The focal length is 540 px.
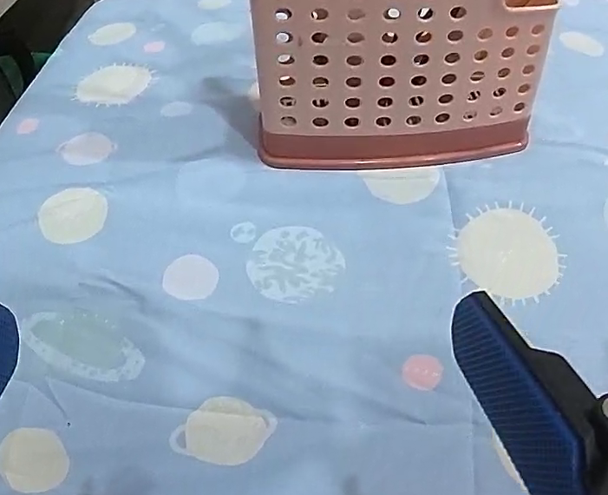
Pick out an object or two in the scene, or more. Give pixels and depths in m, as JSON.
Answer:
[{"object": "pink perforated utensil holder", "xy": [399, 49], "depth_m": 0.269}, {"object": "blue planet-print tablecloth", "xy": [317, 275], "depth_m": 0.280}]

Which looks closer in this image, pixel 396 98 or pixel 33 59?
pixel 396 98

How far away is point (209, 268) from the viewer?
28.1 cm

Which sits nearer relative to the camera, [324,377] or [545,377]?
[545,377]

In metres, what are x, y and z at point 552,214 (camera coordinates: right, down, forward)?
(0.153, -0.014, 0.302)

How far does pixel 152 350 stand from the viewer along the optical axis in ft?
0.819

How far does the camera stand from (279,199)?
31.3cm

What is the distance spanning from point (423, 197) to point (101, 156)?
0.689 feet

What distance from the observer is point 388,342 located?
0.837 ft

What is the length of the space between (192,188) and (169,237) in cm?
4.0

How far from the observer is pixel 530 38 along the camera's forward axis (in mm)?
274

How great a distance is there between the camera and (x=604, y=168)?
324 mm

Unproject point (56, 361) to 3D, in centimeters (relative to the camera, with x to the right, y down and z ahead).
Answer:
(-11.9, 6.1, 24.1)

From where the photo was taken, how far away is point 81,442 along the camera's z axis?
8.54 inches

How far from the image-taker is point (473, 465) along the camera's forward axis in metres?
0.215

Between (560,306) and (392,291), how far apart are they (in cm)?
9.3

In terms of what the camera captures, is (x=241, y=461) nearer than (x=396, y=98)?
Yes

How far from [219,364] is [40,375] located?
0.089 meters
